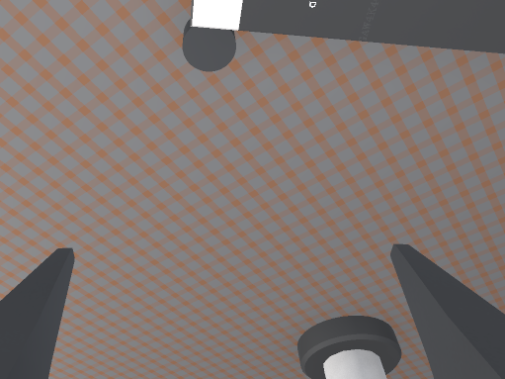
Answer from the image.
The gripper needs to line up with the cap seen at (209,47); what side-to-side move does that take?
0.2 inches left
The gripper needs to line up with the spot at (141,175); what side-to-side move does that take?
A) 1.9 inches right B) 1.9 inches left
B)
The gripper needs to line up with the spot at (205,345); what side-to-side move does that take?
0.3 inches left
